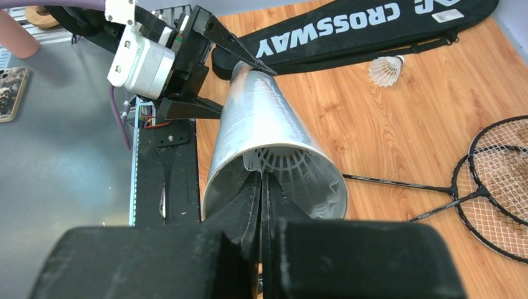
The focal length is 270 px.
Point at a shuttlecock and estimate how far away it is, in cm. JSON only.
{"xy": [385, 65], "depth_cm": 57.2}
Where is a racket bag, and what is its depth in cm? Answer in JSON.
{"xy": [352, 31], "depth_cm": 62.0}
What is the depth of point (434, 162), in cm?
48.7
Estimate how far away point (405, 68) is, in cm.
57.6
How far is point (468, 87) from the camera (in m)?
0.54
